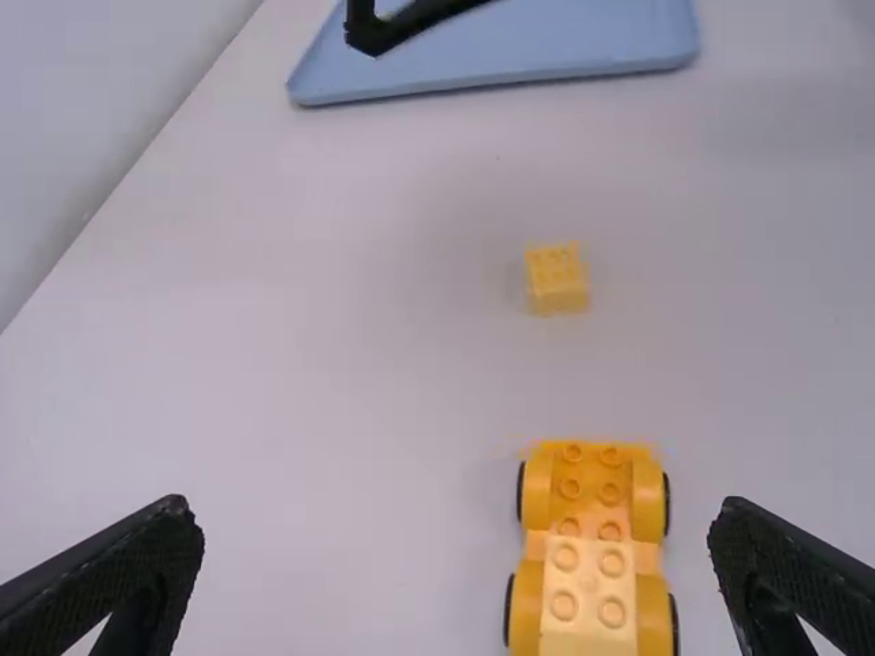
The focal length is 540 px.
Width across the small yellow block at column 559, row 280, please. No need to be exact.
~3 centimeters
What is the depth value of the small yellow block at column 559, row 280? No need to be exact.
~29 centimeters
